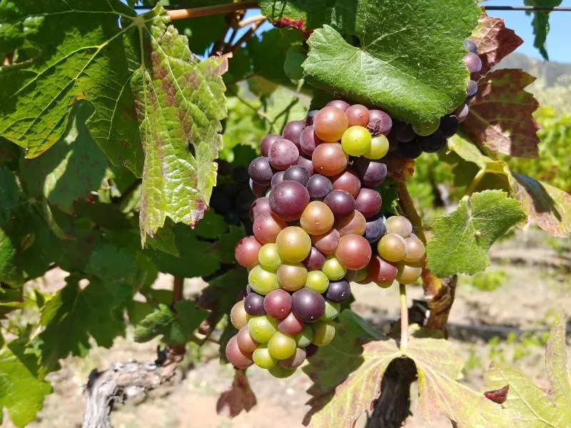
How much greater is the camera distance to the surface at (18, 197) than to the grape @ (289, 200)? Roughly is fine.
111 mm

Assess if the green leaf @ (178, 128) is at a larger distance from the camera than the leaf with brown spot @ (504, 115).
Nope

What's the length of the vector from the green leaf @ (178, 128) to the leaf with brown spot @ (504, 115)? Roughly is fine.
149 mm

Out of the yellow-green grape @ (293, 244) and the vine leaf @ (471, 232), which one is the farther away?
The vine leaf

